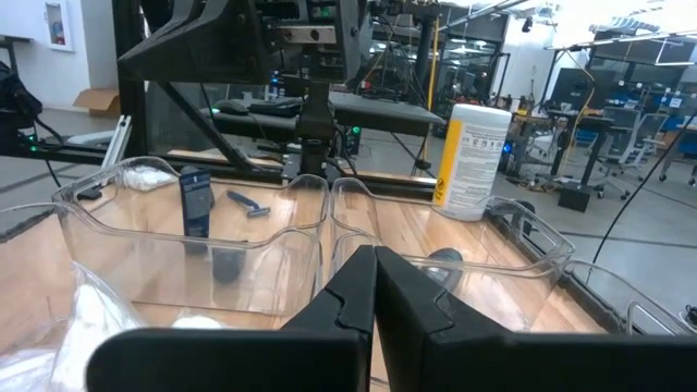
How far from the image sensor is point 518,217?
0.617 m

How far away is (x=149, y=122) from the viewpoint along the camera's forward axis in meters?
0.722

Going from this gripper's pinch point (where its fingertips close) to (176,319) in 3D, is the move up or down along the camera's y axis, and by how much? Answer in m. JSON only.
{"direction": "down", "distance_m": 0.096}

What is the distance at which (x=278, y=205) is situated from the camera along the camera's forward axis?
0.649 m

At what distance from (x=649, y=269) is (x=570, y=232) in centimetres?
71.2

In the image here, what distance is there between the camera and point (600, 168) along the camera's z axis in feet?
16.260

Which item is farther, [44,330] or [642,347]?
[44,330]

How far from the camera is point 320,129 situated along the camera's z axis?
2.307 ft

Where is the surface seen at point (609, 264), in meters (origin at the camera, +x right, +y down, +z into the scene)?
(2.169, 0.526, 2.873)

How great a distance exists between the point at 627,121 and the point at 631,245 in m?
2.300

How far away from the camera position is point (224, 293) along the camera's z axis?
1.137ft

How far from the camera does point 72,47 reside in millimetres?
4187

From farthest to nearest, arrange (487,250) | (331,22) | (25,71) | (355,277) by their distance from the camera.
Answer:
(25,71) > (487,250) > (331,22) > (355,277)

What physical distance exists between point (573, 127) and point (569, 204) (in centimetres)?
101.1

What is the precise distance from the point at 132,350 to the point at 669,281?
3726 millimetres

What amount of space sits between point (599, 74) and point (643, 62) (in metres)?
0.588

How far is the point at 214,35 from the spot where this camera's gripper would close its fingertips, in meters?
0.178

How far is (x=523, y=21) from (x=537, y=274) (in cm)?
531.6

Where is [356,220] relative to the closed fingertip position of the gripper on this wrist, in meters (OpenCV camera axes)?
(0.008, 0.017, 0.515)

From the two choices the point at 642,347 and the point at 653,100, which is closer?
the point at 642,347

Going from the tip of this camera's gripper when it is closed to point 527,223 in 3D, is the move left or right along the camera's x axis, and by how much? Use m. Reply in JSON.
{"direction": "right", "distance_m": 0.299}

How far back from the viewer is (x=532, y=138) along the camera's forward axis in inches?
186.29

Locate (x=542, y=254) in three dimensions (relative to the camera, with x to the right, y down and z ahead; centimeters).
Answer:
(30.9, 8.5, 55.1)

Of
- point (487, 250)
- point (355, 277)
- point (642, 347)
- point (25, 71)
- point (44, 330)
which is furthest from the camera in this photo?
point (25, 71)

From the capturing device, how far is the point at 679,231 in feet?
12.621

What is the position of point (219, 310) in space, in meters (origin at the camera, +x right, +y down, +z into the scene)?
(-0.128, 0.112, 0.356)

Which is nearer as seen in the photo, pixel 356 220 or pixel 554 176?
pixel 356 220
